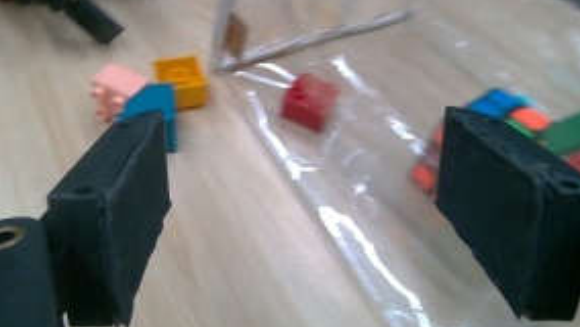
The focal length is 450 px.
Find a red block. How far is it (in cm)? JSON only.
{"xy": [311, 95], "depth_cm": 30.4}
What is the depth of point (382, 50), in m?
0.38
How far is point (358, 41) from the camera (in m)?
0.39
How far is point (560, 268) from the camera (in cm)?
7.0
